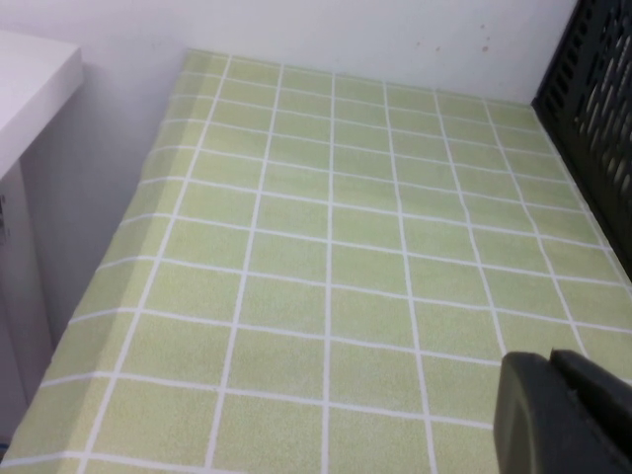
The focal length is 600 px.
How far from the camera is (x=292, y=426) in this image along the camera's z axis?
9.83 inches

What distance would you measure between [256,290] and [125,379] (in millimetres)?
79

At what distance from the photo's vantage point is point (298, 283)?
0.311 meters

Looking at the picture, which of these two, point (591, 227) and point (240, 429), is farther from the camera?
point (591, 227)

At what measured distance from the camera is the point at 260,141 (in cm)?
40.4

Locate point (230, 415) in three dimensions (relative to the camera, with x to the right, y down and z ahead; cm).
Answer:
(-3.3, 7.0, 24.8)

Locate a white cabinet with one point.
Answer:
[30, 109]

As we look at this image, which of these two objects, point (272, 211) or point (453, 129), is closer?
point (272, 211)

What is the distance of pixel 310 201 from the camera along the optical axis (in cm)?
36.5

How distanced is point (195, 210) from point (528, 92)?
322mm

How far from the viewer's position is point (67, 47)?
18.77 inches

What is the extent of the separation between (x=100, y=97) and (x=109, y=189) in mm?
97

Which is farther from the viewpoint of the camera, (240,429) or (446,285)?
(446,285)

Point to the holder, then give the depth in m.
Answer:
[592,89], 0.431 m

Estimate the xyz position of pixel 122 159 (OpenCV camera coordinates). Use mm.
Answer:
(-173, -80, 556)

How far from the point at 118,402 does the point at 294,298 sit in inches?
3.90

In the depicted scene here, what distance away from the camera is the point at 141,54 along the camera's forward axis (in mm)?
491

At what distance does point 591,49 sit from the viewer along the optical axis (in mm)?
438

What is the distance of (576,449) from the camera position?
0.077 m
